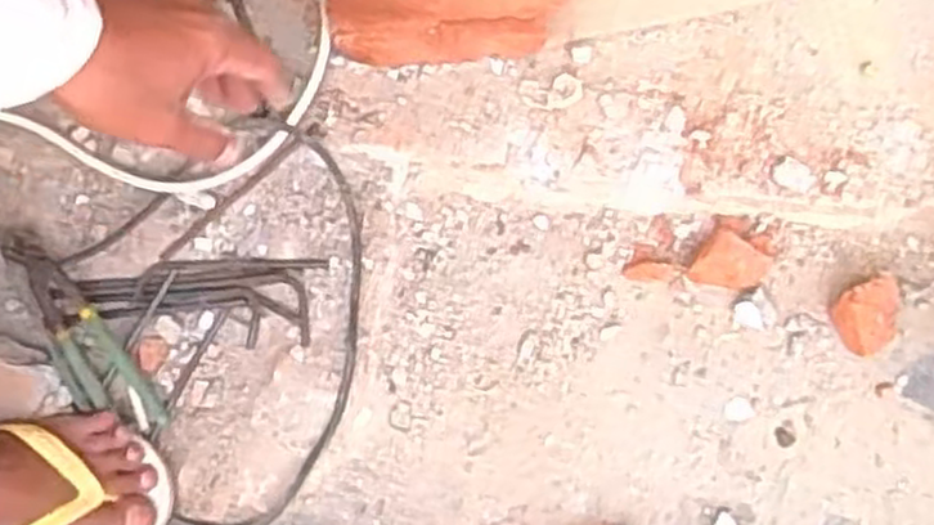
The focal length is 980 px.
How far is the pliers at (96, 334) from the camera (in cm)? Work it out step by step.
Opposite edges: (23, 263), (153, 428)
True size parallel to the image plane ≈ 18.4 cm
Apparent size = √((153 − 23)² + (428 − 263)²) = 210 px
Distance = focal length × true size / apparent size = 980 × 18.4 / 210 = 85.9 cm
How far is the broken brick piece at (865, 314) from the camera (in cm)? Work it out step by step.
Opposite edges: (869, 277), (869, 356)
True size parallel to the image plane ≈ 6.8 cm
Apparent size = 356 − 277 = 79 px
Distance = focal length × true size / apparent size = 980 × 6.8 / 79 = 84.4 cm
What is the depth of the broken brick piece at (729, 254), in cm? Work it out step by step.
Opposite edges: (701, 244), (759, 283)
True size parallel to the image plane ≈ 6.2 cm
Apparent size = √((759 − 701)² + (283 − 244)²) = 70 px
Distance = focal length × true size / apparent size = 980 × 6.2 / 70 = 86.8 cm
